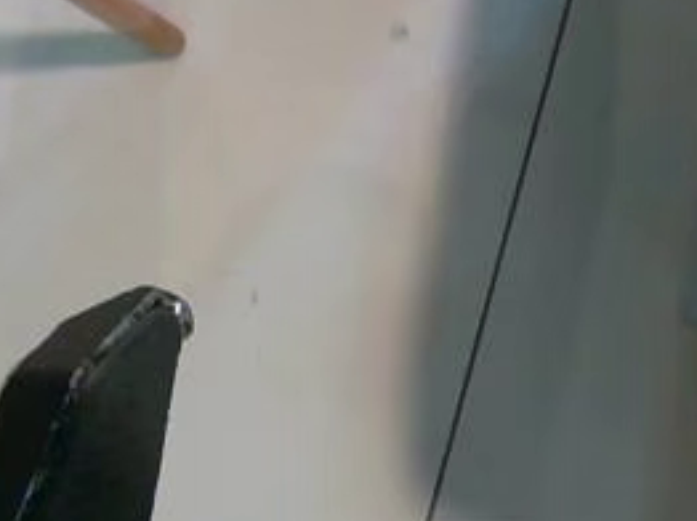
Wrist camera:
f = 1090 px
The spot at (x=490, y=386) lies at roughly 27.7 inches from the camera.
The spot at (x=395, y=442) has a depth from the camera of 27.7 inches.
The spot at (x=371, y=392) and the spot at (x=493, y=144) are 7.3 inches apart.
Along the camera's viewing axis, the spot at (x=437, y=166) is 28.9 inches out.
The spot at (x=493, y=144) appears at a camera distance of 28.8 inches.
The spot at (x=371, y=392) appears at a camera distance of 28.0 inches.
